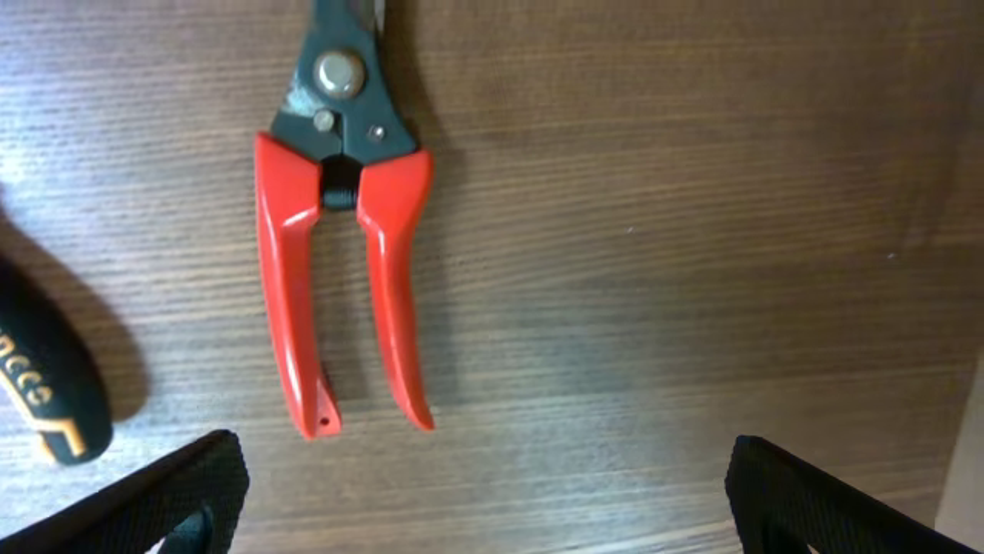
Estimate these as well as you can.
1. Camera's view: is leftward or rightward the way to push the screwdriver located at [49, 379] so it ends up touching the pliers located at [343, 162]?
rightward
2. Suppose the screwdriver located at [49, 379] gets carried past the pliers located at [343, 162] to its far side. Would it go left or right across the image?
right
